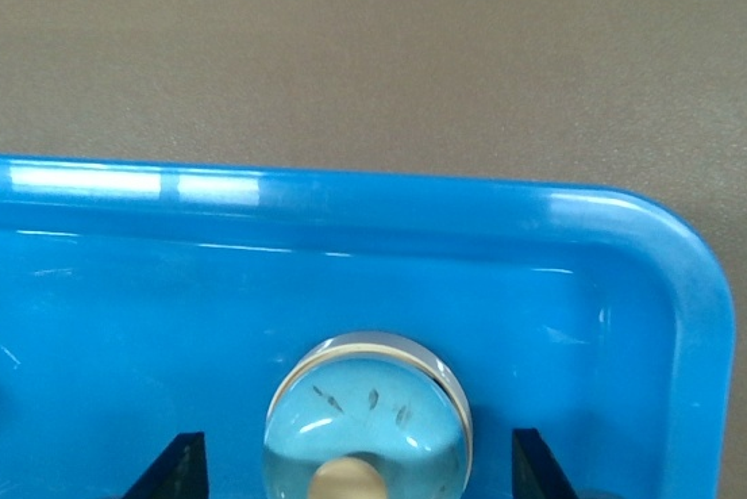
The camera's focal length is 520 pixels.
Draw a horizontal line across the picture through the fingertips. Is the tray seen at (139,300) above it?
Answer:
yes
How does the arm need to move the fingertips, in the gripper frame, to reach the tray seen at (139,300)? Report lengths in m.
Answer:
left 0.075 meters, up 0.041 meters, forward 0.017 meters
